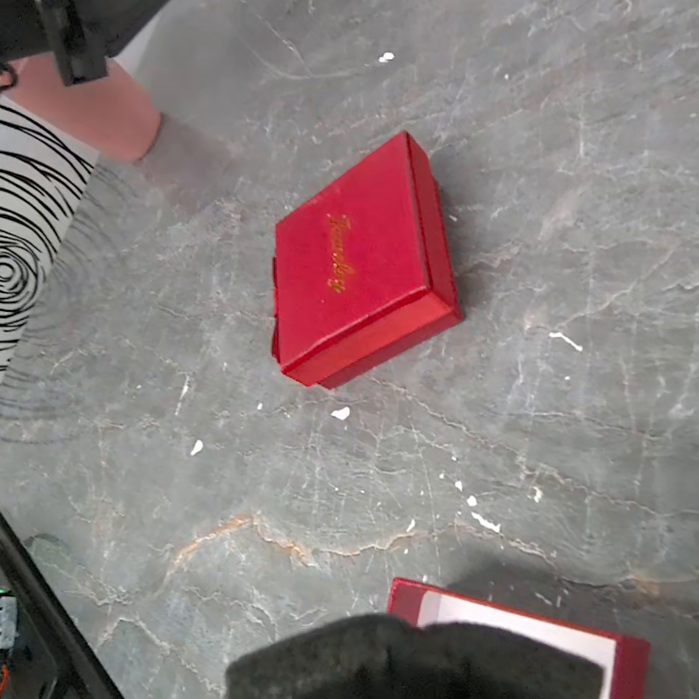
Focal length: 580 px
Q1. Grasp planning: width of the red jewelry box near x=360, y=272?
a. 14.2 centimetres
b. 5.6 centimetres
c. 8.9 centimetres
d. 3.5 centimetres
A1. c

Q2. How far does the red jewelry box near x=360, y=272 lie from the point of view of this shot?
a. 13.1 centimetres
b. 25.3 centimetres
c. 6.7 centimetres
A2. b

